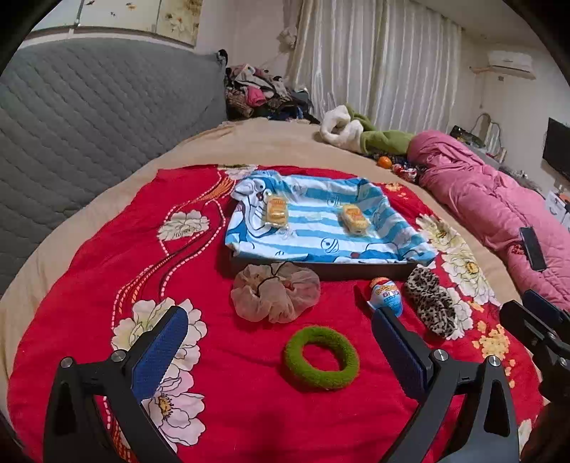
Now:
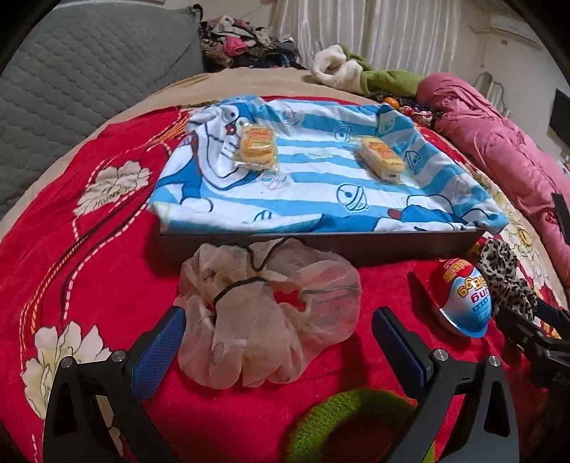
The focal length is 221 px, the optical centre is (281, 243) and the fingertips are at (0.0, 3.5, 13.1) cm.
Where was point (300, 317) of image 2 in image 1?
[292, 293]
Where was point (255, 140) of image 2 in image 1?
[275, 209]
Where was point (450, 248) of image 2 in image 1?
[387, 274]
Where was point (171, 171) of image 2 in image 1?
[233, 226]
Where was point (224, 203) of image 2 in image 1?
[259, 245]
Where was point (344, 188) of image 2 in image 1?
[326, 240]
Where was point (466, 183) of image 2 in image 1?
[408, 234]
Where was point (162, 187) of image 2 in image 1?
[231, 234]
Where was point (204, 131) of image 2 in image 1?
[247, 202]
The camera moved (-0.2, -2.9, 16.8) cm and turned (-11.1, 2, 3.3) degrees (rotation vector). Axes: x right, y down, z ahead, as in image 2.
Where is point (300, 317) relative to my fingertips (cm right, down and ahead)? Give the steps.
Same point in image 1: (292, 293)
Lens distortion: small
Without the rotation = (292, 293) rotated by (11.1, -2, -3.3) degrees = (286, 249)
Shift in y = 249 - 317 = -68 px
Pixels from centre = 249 - 243 = 6 px
Depth = (focal length * move down - pixels from centre * move ahead) / shift = (221 * (-2.9) - 6 * 16.8) / (-68) = (-640.9 - 100.8) / (-68) = -741.7 / (-68) = 10.9 cm
Right of the camera ~ 1.0 cm
Down from the camera ~ 3.8 cm
Offset = (right, down, depth) - fingertips = (1.0, 3.8, 10.9) - (0.0, 3.5, 13.1) = (1.0, 0.3, -2.2) cm
Between the fingers? yes
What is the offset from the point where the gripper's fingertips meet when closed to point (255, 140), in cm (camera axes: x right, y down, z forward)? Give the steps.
Same point in image 1: (275, 209)
Lens distortion: too large to triangulate
Depth by eye ~ 22.2 cm
Right of the camera ~ -2.9 cm
Down from the camera ~ -11.3 cm
Offset = (right, down, depth) - fingertips = (-2.9, -11.3, 22.2) - (0.0, 3.5, 13.1) = (-2.9, -14.8, 9.1) cm
Between the fingers? no
